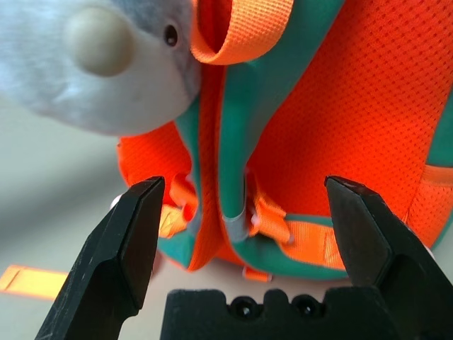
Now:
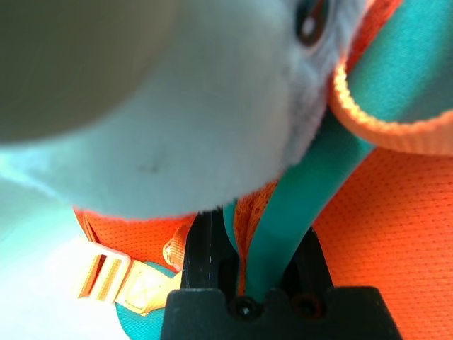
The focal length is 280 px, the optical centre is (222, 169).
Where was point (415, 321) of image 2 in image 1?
out of view
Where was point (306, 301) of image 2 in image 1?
on the gripper
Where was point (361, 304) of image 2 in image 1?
on the gripper
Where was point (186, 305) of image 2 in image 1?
on the gripper
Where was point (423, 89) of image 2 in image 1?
out of view
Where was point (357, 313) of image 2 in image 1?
on the gripper
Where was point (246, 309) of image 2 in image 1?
on the gripper
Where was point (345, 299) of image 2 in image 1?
on the gripper
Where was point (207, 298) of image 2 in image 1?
on the gripper
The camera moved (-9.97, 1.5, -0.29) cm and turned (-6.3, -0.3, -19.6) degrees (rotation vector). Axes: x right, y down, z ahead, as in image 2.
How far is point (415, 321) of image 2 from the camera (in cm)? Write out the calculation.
Same point in image 1: out of view, so can't triangulate
Depth by eye ≈ 11.0 cm
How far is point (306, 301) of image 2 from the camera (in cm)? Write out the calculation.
Same point in image 1: it moves with the camera, so can't triangulate
Depth by eye ≈ 6.8 cm
